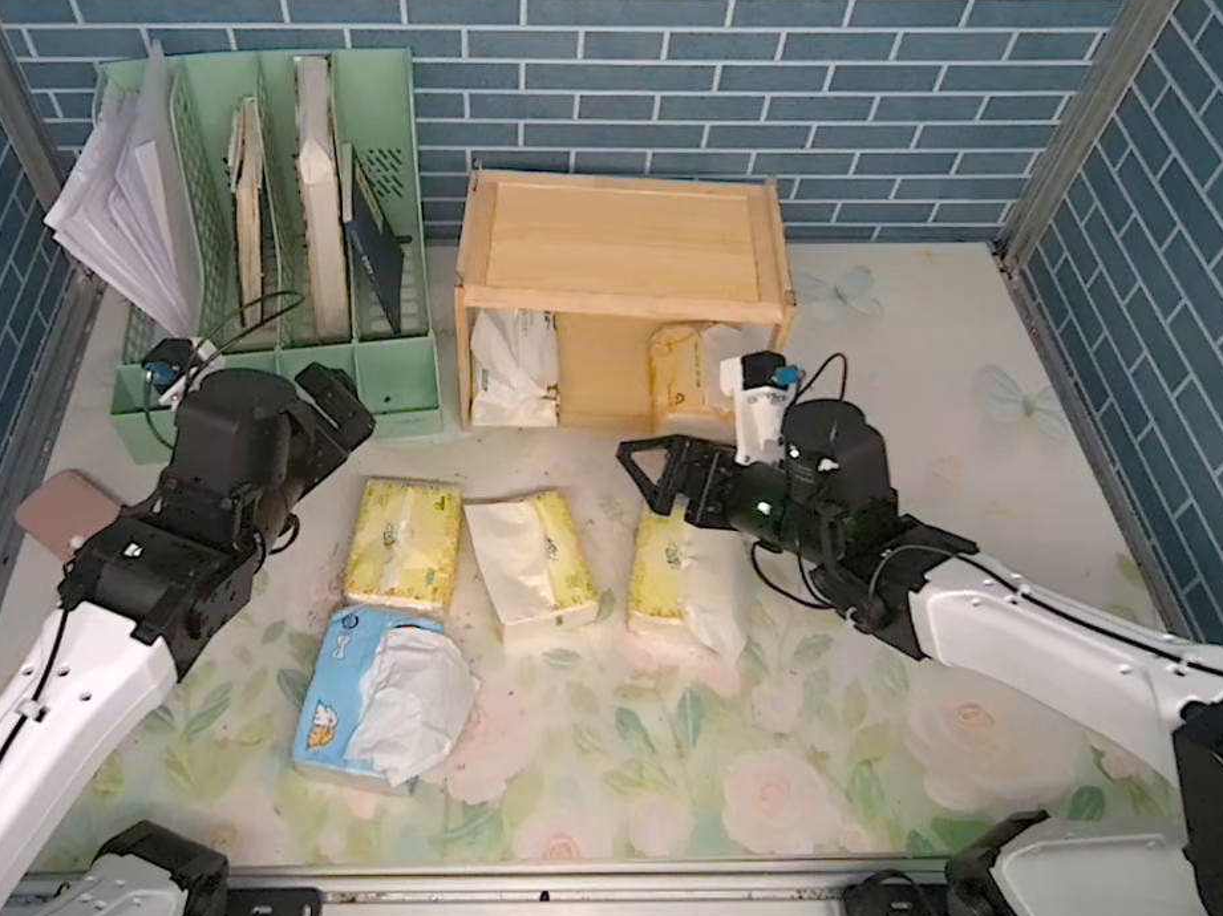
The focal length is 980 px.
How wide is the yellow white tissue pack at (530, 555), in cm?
9.7
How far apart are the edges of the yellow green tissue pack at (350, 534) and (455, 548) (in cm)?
10.3
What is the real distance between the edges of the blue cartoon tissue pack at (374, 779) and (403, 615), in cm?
13.5
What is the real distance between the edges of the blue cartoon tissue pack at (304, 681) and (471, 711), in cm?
14.5
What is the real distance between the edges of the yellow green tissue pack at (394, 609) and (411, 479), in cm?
12.9
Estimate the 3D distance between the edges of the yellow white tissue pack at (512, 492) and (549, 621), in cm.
12.9
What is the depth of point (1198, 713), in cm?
45.7
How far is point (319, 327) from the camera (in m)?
1.104
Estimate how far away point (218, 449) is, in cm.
55.9
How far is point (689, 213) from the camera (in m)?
0.976
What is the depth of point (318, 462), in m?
0.696
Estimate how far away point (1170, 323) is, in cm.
99.3
